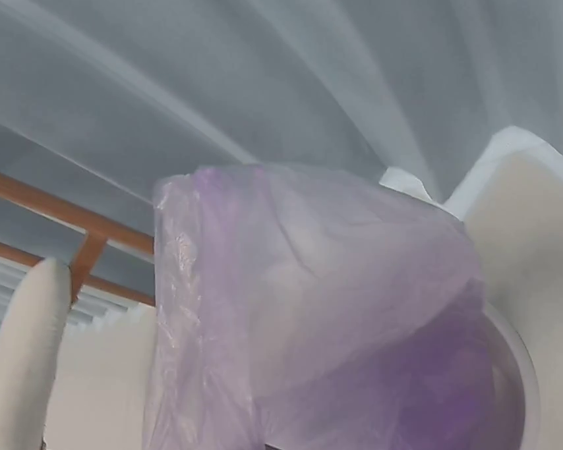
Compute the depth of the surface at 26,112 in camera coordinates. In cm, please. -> 38.9 centimeters.
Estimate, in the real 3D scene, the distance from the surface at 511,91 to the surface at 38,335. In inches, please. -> 26.9 inches.
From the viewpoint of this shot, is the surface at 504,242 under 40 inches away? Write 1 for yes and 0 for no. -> 1
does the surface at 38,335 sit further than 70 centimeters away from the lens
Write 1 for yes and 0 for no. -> 0
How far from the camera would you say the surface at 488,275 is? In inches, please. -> 18.1 inches.
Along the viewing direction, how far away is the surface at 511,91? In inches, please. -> 17.0 inches.
